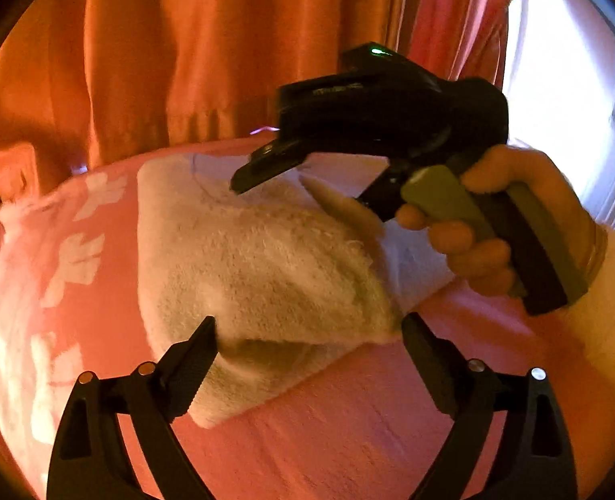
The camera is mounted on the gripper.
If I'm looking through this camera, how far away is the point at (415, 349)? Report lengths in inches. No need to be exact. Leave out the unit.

4

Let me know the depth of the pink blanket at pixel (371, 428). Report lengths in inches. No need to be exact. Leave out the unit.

6

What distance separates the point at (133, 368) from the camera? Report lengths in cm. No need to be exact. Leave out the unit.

15

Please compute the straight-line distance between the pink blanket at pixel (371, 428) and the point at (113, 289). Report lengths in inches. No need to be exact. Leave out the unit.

10

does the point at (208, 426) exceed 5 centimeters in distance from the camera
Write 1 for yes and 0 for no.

1

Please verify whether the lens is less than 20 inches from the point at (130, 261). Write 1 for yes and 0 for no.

1

